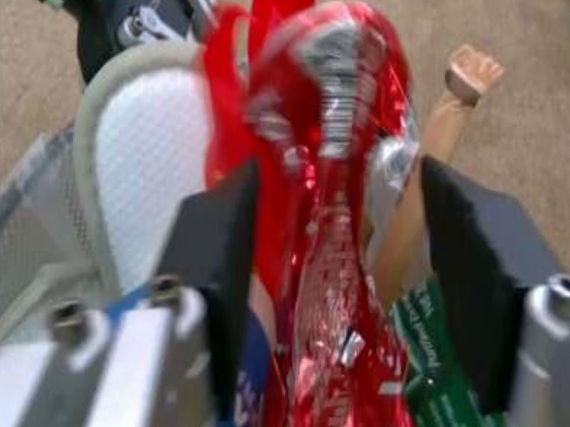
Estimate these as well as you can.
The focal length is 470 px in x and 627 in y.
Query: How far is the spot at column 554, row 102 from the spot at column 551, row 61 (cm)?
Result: roughly 7.4 cm
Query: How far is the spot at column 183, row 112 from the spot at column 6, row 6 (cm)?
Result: roughly 59.8 cm
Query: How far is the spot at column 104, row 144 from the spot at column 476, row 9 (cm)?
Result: roughly 76.3 cm
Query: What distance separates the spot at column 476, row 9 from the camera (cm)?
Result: Roughly 78.4 cm from the viewpoint.
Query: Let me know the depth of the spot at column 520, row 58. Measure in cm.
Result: Estimated at 74.8 cm.
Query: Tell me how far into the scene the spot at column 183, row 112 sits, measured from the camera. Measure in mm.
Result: Looks like 180 mm.
